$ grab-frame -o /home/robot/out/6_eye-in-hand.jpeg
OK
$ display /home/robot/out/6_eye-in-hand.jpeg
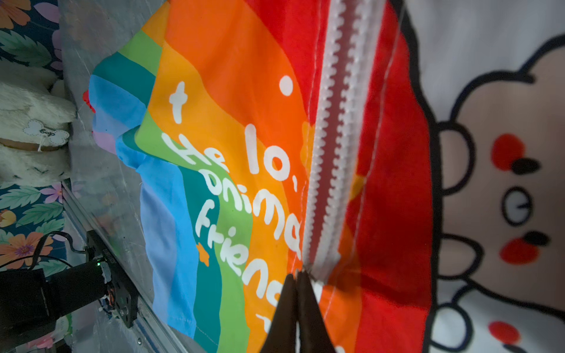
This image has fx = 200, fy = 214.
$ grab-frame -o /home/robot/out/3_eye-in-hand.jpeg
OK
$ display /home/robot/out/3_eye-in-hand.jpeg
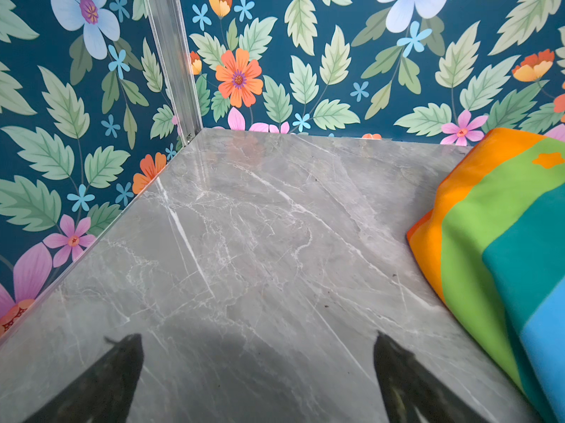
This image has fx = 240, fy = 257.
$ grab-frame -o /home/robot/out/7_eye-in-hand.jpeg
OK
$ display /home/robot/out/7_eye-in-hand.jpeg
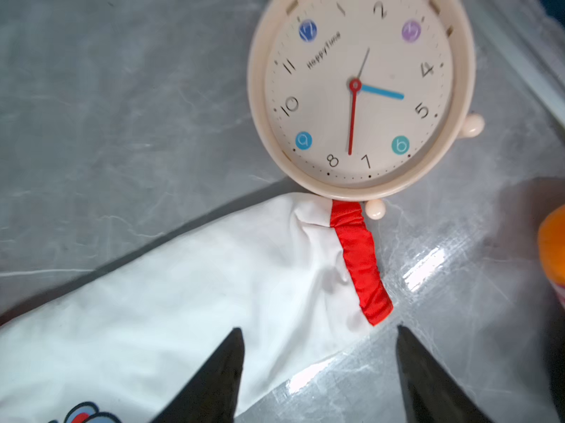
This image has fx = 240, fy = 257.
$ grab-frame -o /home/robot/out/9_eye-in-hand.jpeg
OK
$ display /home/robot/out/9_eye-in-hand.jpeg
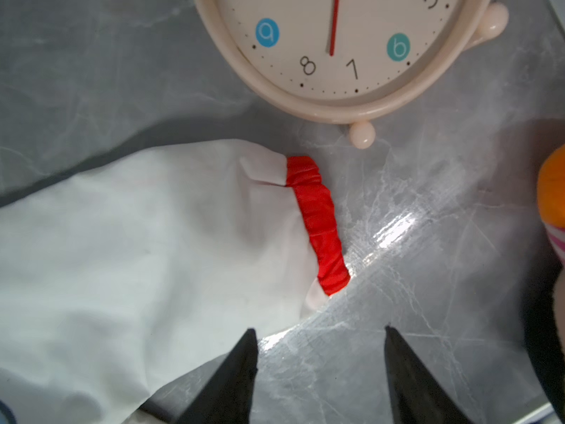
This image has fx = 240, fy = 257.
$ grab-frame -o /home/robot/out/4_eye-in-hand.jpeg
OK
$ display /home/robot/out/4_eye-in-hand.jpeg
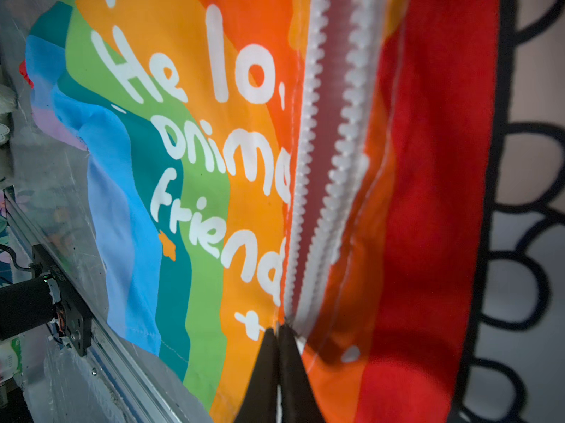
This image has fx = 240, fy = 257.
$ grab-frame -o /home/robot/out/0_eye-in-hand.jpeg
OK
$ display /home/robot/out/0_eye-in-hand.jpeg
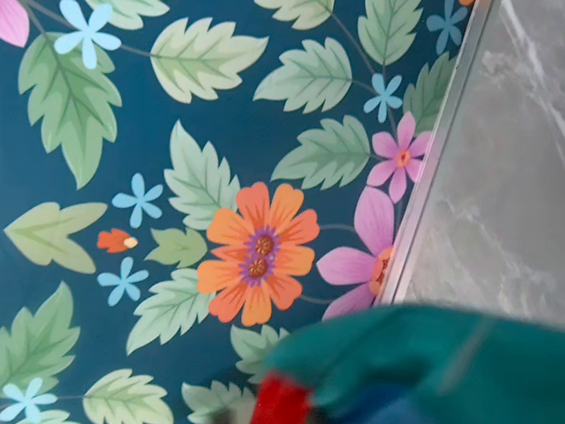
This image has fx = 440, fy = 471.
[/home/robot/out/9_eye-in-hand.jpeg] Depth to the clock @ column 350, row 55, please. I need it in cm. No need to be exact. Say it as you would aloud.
ten centimetres
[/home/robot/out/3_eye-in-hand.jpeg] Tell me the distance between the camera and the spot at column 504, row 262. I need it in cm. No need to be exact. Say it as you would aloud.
seventeen centimetres
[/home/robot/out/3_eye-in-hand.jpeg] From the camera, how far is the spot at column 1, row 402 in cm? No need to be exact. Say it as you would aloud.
fourteen centimetres
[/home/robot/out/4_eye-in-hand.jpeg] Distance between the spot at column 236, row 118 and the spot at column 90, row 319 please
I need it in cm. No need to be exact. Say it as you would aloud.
thirty-four centimetres
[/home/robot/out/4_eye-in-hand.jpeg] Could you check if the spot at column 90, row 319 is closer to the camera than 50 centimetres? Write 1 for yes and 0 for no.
1
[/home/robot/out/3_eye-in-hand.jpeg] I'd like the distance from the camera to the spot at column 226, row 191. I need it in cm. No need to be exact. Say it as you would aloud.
thirty-one centimetres
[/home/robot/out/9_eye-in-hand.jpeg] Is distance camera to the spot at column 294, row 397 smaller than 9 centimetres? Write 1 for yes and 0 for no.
0
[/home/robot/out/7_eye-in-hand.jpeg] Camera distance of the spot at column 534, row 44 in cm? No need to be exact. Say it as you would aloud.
thirteen centimetres
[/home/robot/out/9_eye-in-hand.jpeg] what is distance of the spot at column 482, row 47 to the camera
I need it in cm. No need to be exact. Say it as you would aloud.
twelve centimetres
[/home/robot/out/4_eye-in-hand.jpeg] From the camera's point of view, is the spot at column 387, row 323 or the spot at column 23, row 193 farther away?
the spot at column 23, row 193
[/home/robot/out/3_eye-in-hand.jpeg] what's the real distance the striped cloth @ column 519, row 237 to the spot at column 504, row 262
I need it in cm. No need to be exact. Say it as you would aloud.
two centimetres
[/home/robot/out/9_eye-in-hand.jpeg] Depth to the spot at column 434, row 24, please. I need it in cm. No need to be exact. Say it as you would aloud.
ten centimetres
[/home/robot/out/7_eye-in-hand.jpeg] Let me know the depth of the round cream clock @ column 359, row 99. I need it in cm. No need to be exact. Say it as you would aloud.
thirteen centimetres
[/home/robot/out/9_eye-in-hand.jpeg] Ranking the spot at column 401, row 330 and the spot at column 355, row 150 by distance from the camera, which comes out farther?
the spot at column 401, row 330
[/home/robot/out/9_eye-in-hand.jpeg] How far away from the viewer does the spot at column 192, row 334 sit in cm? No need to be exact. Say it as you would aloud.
sixteen centimetres
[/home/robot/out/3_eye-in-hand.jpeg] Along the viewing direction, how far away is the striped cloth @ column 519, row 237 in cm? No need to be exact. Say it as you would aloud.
eighteen centimetres
